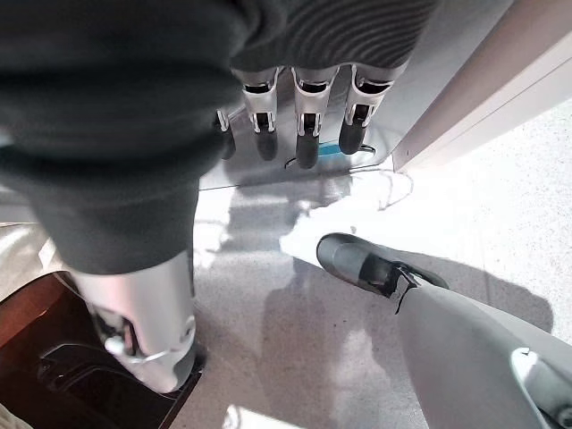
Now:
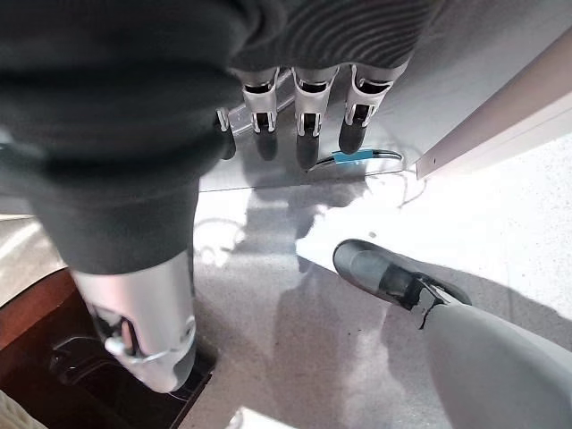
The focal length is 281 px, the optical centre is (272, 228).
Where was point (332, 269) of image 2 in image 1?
[316, 263]
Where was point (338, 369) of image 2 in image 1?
[325, 361]
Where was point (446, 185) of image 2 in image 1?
[421, 177]
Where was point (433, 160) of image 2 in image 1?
[407, 152]
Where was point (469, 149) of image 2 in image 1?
[435, 139]
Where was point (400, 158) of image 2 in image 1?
[374, 151]
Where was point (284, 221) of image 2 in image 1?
[268, 218]
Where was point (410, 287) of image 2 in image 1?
[390, 276]
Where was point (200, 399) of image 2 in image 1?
[191, 398]
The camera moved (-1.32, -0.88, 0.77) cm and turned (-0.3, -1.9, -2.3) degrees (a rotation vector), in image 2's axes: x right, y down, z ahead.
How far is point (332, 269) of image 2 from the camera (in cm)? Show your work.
Same point in image 1: (316, 263)
Lens distortion: small
Without the rotation = (316, 263) rotated by (0.3, 1.9, 2.3) degrees = (324, 264)
Disparity in x = 324 - 332 = -8 px, too small to triangulate
Depth ~ 52.5 cm
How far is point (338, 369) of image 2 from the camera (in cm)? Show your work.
Same point in image 1: (325, 361)
Lens distortion: small
Without the rotation = (325, 361) rotated by (0.3, 1.9, 2.3) degrees = (329, 362)
Disparity in x = 329 - 338 = -9 px, too small to triangulate
Depth ~ 51.3 cm
